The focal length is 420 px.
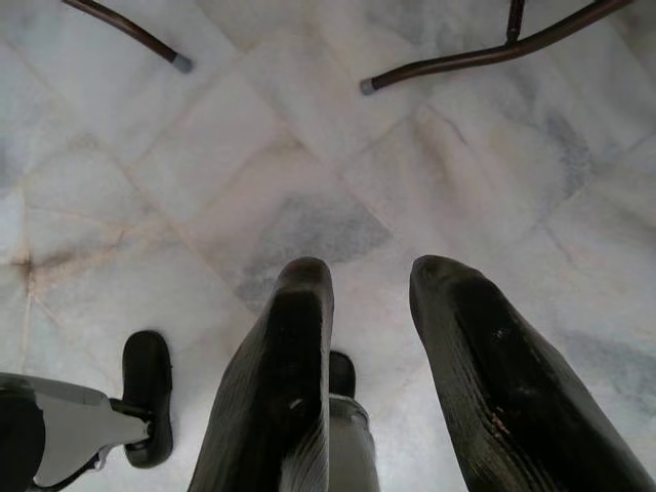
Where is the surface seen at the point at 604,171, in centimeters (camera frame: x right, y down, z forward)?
(47.2, -11.8, 69.8)

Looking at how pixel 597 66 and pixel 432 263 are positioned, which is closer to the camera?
pixel 432 263

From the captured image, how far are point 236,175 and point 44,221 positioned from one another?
337 millimetres

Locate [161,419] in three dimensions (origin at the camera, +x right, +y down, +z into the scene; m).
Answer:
(-0.242, 0.262, 0.603)

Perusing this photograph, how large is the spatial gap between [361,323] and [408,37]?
0.52 metres

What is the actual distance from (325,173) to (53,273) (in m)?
0.48

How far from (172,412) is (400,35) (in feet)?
2.46

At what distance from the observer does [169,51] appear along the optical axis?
27.79 inches

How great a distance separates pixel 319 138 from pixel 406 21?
0.28 metres

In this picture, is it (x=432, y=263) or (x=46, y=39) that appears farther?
(x=46, y=39)

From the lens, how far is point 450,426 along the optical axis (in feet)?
0.26

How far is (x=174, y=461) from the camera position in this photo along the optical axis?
635 mm

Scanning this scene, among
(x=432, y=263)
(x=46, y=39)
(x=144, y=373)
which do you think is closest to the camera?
(x=432, y=263)

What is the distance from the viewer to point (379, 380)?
0.64m

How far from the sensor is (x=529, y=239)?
0.68 m

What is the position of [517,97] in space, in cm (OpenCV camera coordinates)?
(33.5, -25.2, 72.3)

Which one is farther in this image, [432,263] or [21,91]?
[21,91]

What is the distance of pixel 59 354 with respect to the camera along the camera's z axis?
66.7cm

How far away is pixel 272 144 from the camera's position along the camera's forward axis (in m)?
0.72

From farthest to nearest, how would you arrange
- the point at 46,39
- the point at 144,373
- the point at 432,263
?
the point at 46,39 > the point at 144,373 > the point at 432,263

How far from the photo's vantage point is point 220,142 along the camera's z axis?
28.30 inches

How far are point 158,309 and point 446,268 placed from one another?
669mm

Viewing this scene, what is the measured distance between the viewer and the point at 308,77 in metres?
0.73
